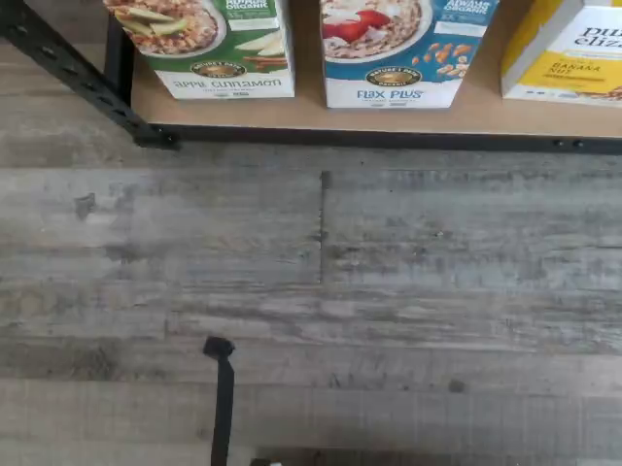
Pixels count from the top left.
Question: How far does the camera sit from the point at x=64, y=229, in mm?
Answer: 695 mm

Question: Estimate how far from the lens the point at x=242, y=354 is. Report lengths in mm.
Answer: 672 mm

Question: Can you tell how much farther the camera is from the point at x=156, y=136 than from the point at x=344, y=42, in mm?
Answer: 177 mm

